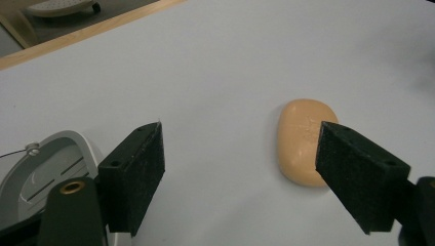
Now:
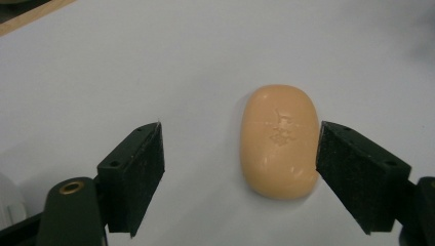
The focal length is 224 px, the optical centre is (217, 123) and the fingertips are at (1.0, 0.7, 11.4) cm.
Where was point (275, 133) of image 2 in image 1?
[307, 134]
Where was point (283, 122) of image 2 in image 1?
[313, 126]
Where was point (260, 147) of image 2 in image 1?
[295, 143]
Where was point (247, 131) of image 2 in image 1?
[283, 132]
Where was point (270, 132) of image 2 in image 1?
[303, 133]
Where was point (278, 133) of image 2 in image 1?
[309, 134]
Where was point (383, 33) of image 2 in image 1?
[391, 67]
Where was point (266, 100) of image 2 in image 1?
[297, 110]
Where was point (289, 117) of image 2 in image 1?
[318, 122]
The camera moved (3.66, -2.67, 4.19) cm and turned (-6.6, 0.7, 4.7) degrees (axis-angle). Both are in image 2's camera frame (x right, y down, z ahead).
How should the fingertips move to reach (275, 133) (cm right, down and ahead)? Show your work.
Same point in image 1: (307, 134)
Lens distortion: small
Without the rotation = (307, 134) rotated by (6.6, -0.7, -4.7) degrees = (304, 101)
Disparity in y = 101 - 133 = -32 px
Pixels from centre = 101 - 123 = -22 px
Depth = (focal length × move down - pixels from centre × move ahead) / disparity = (224 × (-2.67) - (-22) × 4.19) / (-32) = (-598.08 - (-92.18)) / (-32) = -505.9 / (-32) = 15.8 cm
Right of the camera = (x - centre x) × depth / focal length = (275 - 217) × 15.8 / 224 = 4.1 cm
Down from the camera = (y - centre y) × depth / focal length = (133 - 123) × 15.8 / 224 = 0.7 cm
From the fingertips = (right, down, depth) - fingertips = (4.1, 0.7, 15.8) - (1.0, 0.7, 11.4) = (3.1, 0.0, 4.4) cm
If I closed now, would that point be between the fingertips? no
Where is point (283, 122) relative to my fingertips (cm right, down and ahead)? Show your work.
Same point in image 1: (313, 126)
Lens distortion: small
Without the rotation = (313, 126) rotated by (6.6, -0.7, -4.7) degrees = (309, 92)
Disparity in y = 92 - 122 = -30 px
Pixels from centre = 92 - 123 = -31 px
Depth = (focal length × move down - pixels from centre × move ahead) / disparity = (224 × (-2.67) - (-31) × 4.19) / (-30) = (-598.08 - (-129.89)) / (-30) = -468.19 / (-30) = 15.6 cm
Right of the camera = (x - centre x) × depth / focal length = (283 - 217) × 15.6 / 224 = 4.6 cm
Down from the camera = (y - centre y) × depth / focal length = (122 - 123) × 15.6 / 224 = -0.1 cm
From the fingertips = (right, down, depth) - fingertips = (4.6, -0.1, 15.6) - (1.0, 0.7, 11.4) = (3.6, -0.8, 4.2) cm
If I closed now, would that point be between the fingertips? no
